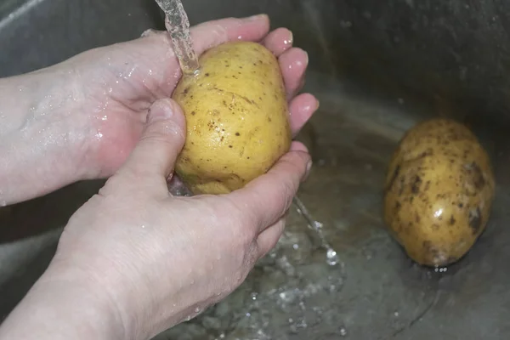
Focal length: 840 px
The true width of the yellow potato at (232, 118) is 76mm.
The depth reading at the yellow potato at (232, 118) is 515mm.
